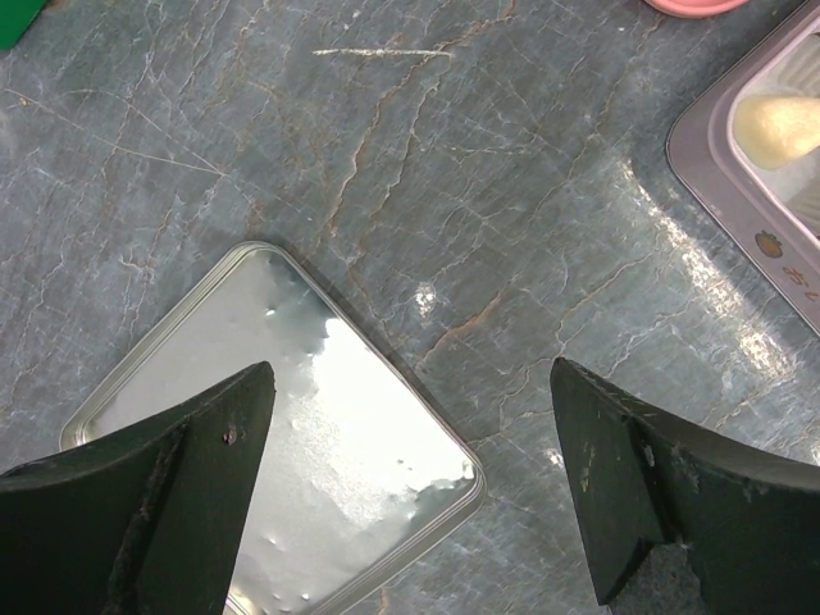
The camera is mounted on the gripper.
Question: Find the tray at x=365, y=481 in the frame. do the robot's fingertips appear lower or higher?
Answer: higher

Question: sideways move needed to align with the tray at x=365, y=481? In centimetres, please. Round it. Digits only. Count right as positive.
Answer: -3

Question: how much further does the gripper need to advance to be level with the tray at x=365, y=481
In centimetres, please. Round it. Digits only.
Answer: 2

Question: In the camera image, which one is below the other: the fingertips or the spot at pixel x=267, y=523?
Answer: the spot at pixel x=267, y=523

